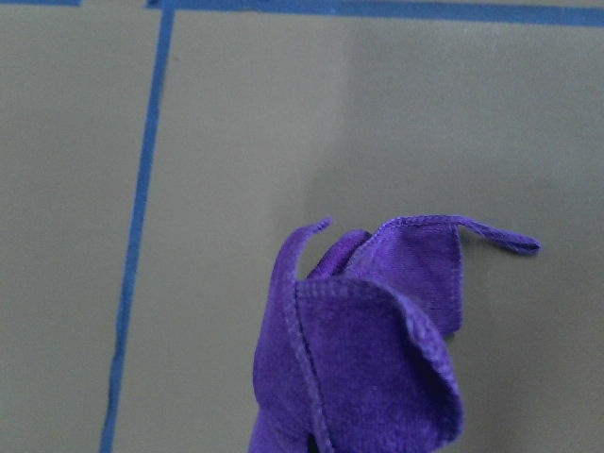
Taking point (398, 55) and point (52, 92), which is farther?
point (52, 92)

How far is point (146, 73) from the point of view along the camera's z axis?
0.983 feet

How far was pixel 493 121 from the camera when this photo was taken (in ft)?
0.812

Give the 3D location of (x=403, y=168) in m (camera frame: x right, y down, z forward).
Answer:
(0.060, -0.034, 0.259)

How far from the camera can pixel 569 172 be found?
23.8 centimetres

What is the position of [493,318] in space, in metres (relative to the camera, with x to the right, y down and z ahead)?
(0.107, 0.053, 0.247)

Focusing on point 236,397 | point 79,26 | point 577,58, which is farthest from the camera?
point 79,26

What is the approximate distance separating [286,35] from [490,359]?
0.230 metres

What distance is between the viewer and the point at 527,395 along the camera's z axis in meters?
0.243

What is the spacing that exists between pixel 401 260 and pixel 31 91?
29.4 cm

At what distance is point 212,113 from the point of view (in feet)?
0.945

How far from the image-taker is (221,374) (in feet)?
0.941

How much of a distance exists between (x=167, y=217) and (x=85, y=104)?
0.343 feet

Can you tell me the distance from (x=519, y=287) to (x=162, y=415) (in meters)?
0.243

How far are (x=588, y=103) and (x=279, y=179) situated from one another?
0.179m

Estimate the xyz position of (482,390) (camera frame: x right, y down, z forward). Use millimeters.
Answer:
(102, 94, 248)

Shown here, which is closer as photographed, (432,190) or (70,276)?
(432,190)

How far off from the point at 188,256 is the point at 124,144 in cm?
9.1

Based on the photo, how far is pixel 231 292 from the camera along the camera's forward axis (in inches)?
11.21

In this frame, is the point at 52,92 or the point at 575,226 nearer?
the point at 575,226

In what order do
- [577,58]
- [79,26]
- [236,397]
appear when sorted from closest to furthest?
[577,58], [236,397], [79,26]

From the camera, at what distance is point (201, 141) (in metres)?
0.290

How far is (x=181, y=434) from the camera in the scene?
29.4cm
